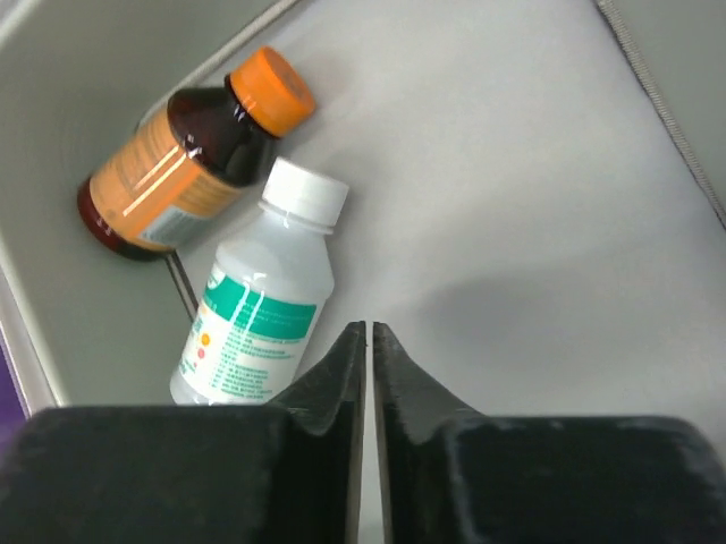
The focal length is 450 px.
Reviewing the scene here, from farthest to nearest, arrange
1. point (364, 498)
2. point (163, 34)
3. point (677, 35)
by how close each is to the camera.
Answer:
point (364, 498), point (163, 34), point (677, 35)

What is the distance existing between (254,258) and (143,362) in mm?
68

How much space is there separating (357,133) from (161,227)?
0.289 feet

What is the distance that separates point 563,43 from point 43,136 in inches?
7.76

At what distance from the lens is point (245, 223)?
0.666 ft

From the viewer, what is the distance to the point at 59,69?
0.160 metres

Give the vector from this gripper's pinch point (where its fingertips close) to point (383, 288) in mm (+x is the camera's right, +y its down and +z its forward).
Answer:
(6, -14, 35)

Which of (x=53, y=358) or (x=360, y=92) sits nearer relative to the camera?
(x=53, y=358)

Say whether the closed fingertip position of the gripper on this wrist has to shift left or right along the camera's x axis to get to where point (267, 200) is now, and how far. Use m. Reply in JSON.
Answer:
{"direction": "left", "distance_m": 0.037}

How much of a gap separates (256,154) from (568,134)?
0.116 meters

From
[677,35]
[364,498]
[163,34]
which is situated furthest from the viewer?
[364,498]

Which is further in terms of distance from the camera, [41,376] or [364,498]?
[364,498]

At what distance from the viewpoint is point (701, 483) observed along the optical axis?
0.099 feet

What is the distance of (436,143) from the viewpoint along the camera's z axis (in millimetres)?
172

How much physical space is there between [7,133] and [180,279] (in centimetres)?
8.6

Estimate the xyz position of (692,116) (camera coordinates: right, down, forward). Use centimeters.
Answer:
(10.4, -5.3, 14.3)

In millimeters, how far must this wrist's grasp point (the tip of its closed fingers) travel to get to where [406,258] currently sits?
43

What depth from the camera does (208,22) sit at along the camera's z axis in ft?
0.566

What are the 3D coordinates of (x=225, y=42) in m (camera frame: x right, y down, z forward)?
(-0.063, -0.101, 0.188)

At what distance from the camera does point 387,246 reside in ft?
0.598

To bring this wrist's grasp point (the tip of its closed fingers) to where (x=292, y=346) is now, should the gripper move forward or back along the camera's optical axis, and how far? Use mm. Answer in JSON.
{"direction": "forward", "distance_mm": 21}

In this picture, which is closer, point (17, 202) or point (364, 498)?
point (17, 202)

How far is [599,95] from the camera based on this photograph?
0.152m

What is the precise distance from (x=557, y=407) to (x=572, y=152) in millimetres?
93

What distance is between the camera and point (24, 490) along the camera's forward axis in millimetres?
30

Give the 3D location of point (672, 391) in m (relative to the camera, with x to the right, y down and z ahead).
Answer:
(0.104, 0.039, 0.152)

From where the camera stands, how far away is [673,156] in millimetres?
146
